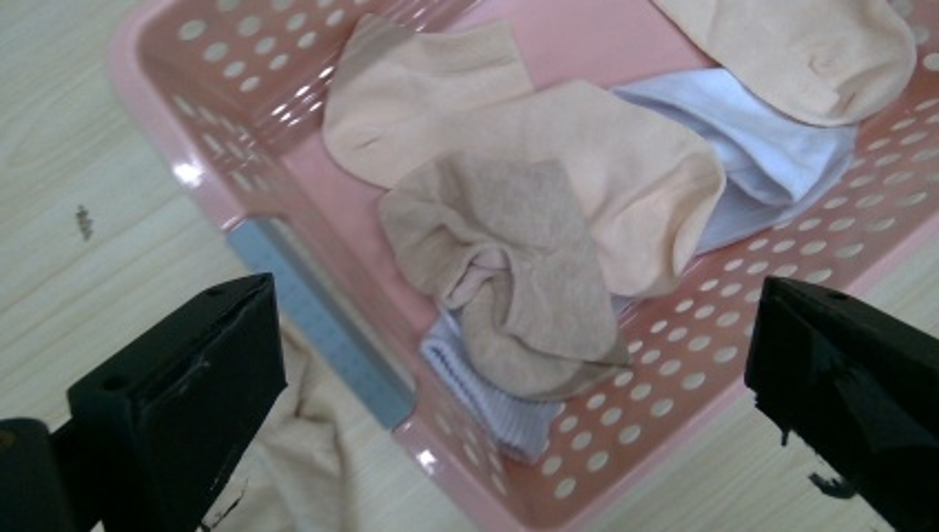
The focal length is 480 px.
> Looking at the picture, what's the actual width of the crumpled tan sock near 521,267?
Around 0.071 m.
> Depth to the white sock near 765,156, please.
Around 0.200 m.
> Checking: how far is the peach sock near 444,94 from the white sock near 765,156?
Around 0.141 m.
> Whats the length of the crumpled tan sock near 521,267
Around 0.115 m.
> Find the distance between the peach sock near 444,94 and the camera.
Around 0.220 m.
